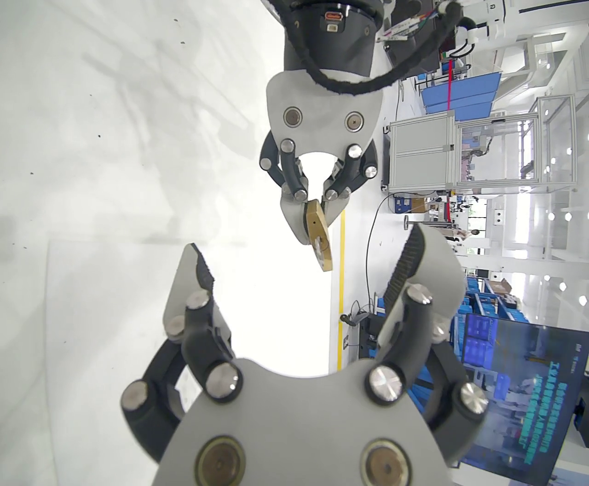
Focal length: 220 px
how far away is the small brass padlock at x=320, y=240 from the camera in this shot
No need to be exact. Maybe 16 centimeters.
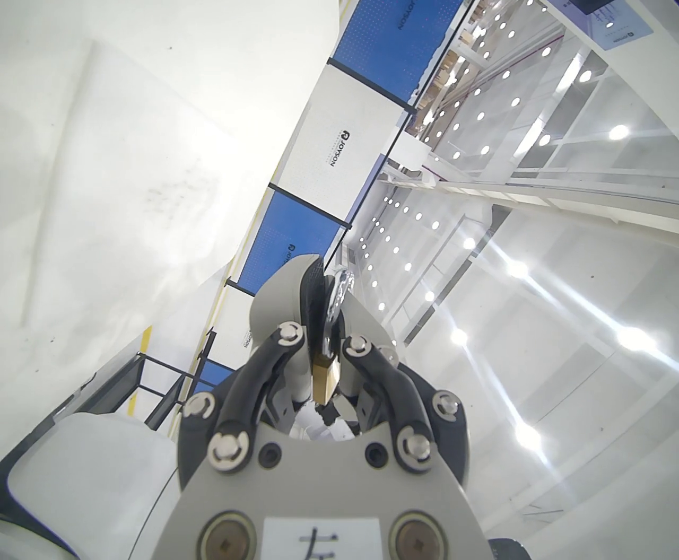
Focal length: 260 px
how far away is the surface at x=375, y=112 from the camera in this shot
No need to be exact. Maybe 295 centimeters.
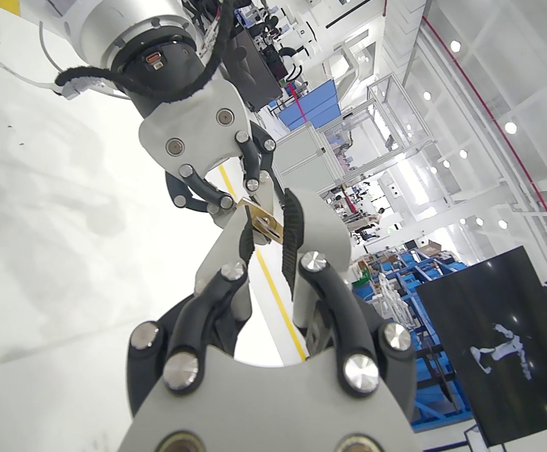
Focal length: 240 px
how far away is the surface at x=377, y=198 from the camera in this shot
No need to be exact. Maybe 691 centimeters.
